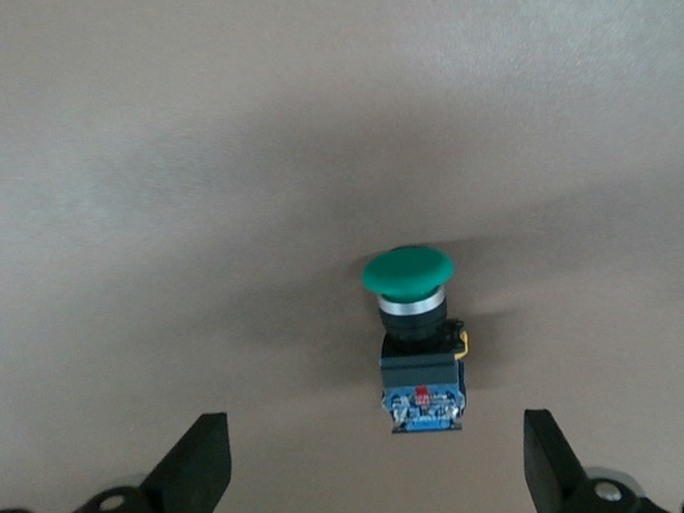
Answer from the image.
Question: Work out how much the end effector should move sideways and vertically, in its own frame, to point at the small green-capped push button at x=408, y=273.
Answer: 1.1 cm right, 3.8 cm up

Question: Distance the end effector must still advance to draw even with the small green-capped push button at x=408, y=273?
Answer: 5.6 cm

